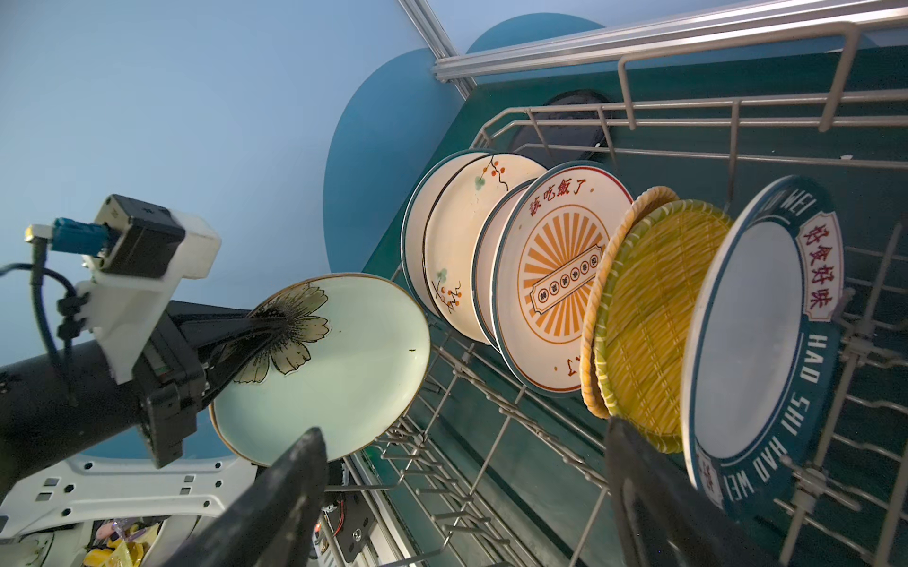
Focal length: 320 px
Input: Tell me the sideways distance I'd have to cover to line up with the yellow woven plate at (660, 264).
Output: 6.2 inches right, more or less.
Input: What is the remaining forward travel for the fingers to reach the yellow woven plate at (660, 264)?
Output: Roughly 5.9 inches.
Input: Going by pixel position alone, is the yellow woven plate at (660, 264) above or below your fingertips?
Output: The yellow woven plate at (660, 264) appears above the fingertips in the picture.
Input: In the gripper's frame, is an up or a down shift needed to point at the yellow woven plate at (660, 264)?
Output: You'd move down.
